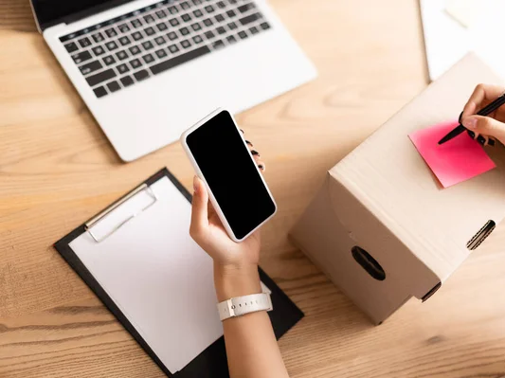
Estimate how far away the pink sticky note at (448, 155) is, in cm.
61.0
